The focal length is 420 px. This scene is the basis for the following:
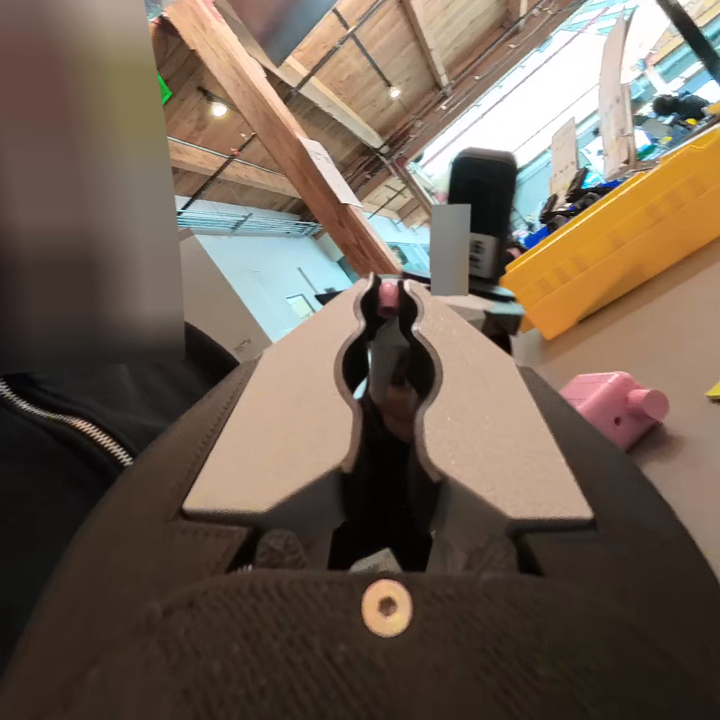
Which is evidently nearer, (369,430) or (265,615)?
(265,615)

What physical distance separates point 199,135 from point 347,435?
4.58 metres

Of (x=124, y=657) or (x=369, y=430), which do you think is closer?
(x=124, y=657)

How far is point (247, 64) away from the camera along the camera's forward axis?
2062 mm

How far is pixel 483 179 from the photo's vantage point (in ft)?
0.80

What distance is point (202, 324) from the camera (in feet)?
14.04

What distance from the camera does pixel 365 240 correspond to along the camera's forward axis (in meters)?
2.05

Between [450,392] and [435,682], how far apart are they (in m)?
0.05

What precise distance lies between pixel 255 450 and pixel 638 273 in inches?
20.88

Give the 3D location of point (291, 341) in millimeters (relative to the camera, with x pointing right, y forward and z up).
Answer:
(-16, 102, 5)

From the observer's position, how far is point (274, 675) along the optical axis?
4.9 cm

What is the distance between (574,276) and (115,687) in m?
0.54

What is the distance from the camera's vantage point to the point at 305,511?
0.07 meters

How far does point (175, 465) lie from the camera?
7.6 centimetres

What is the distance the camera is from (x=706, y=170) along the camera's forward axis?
1.329 feet

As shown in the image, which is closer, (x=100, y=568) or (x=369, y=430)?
(x=100, y=568)

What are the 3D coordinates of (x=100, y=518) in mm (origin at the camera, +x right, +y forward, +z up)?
(-38, 69, -23)

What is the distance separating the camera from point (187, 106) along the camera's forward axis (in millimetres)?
3457

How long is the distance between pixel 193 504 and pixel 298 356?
0.123 ft

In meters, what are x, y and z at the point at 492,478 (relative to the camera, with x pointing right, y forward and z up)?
(0.022, 0.070, -0.019)
